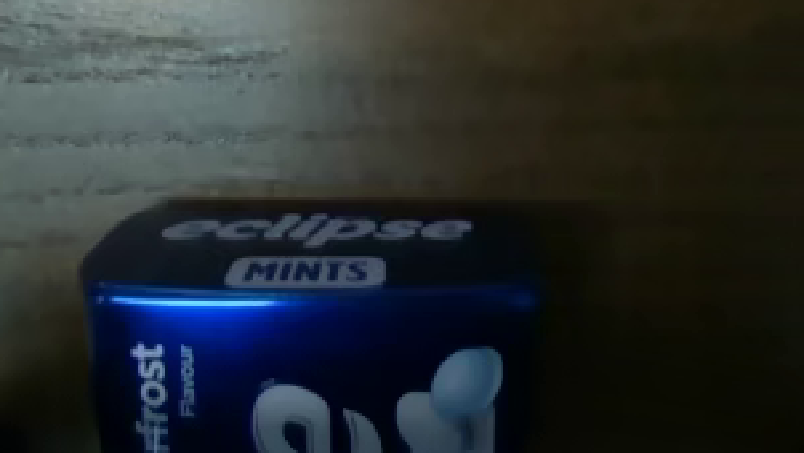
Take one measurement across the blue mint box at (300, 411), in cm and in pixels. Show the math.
Actual size ≈ 3.7 cm
Edge pixels: (97, 411), (525, 411)
Apparent size = 525 − 97 = 428 px
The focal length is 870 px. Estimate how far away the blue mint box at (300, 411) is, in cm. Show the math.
Distance from the camera = focal length × actual size / apparent size = 870 × 3.7 / 428 = 7.5 cm
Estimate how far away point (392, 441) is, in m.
0.075
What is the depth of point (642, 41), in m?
0.092
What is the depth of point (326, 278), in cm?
7.4
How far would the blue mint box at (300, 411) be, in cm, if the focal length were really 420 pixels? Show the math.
Distance from the camera = focal length × actual size / apparent size = 420 × 3.7 / 428 = 3.6 cm
